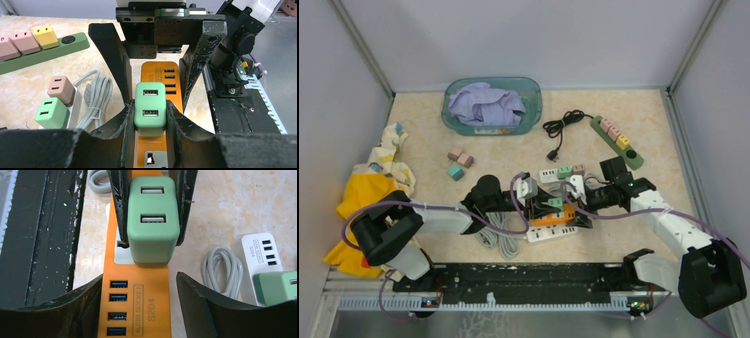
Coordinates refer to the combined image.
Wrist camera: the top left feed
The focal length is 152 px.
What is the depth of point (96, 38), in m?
0.129
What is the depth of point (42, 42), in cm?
37.1
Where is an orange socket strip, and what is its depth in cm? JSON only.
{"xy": [149, 73], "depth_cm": 18.8}
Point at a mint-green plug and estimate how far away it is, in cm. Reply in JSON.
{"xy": [149, 108], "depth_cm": 11.9}
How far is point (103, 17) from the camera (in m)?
0.611
